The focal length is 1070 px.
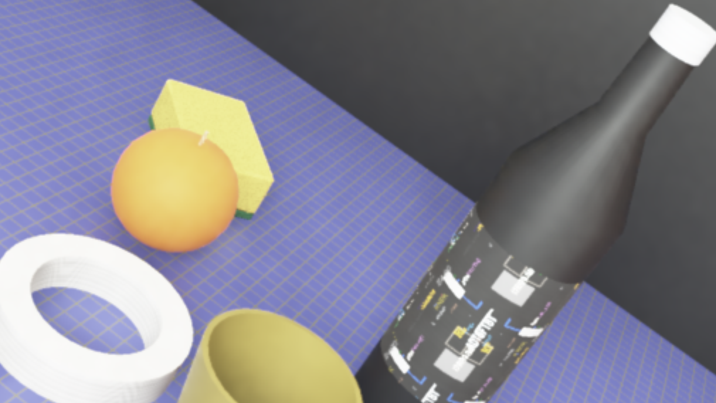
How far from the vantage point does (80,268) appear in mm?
612

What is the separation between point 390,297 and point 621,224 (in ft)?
0.80

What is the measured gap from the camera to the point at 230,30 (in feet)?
3.39

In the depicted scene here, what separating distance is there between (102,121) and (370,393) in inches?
11.46

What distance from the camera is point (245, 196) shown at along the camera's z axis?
76.0cm

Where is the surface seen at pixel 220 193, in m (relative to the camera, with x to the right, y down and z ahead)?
(-0.085, -0.005, 0.662)

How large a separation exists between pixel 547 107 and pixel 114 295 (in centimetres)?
47.1

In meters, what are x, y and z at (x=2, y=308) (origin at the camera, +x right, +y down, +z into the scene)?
(-0.181, 0.054, 0.542)

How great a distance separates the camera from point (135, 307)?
621 millimetres

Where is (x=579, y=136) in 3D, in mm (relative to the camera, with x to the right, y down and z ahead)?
(118, -35, 575)

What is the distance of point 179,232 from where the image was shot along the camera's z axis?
2.152ft

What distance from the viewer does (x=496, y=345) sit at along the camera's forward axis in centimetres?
61.3

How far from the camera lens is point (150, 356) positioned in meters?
0.57

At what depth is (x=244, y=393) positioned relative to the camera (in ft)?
1.84

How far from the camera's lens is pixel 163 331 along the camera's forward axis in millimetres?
592
